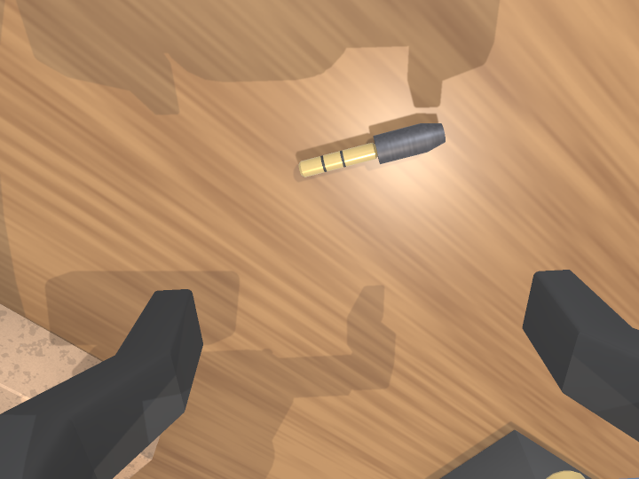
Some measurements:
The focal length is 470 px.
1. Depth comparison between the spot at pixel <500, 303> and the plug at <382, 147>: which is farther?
the spot at pixel <500, 303>
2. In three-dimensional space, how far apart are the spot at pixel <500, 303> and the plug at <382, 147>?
4.0 inches
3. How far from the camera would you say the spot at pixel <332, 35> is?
6.4 inches
